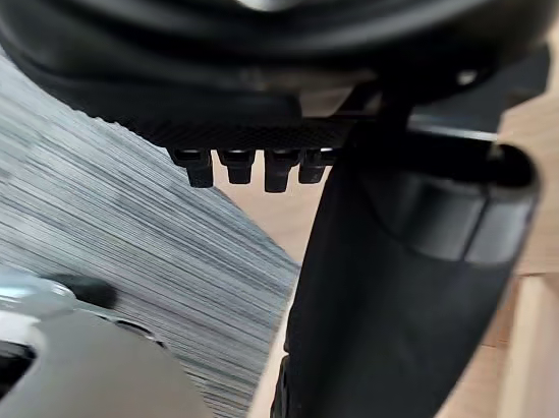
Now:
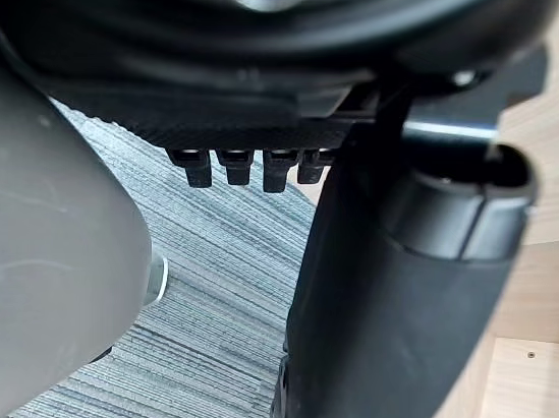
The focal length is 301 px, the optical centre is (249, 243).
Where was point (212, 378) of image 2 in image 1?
hidden
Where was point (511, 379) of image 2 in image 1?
hidden
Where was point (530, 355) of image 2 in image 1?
hidden
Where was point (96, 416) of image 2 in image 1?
out of view
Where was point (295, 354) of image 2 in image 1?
on the gripper
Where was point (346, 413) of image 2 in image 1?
on the gripper
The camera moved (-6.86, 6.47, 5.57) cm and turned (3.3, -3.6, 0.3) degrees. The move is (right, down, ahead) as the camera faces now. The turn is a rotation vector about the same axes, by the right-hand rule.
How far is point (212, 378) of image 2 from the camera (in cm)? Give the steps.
Match in image 1: hidden, so can't triangulate
Estimated depth ~ 51.0 cm
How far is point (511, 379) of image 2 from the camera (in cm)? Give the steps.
Match in image 1: hidden, so can't triangulate
Estimated depth ~ 53.7 cm
